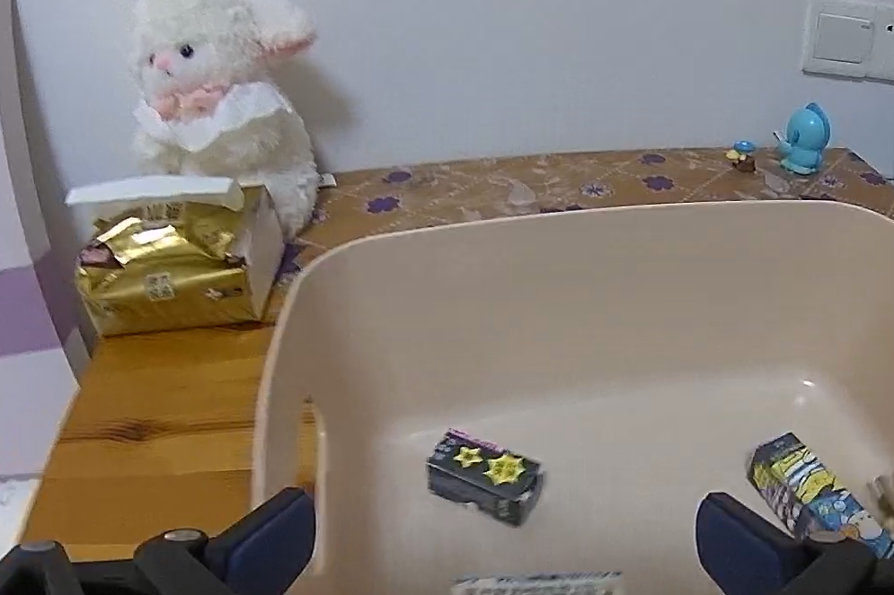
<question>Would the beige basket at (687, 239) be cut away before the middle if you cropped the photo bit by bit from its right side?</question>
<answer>Yes</answer>
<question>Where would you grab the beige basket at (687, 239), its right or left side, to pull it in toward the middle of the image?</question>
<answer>Left</answer>
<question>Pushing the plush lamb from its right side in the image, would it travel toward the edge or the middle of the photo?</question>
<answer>The edge</answer>
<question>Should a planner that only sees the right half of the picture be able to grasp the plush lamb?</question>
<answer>No</answer>
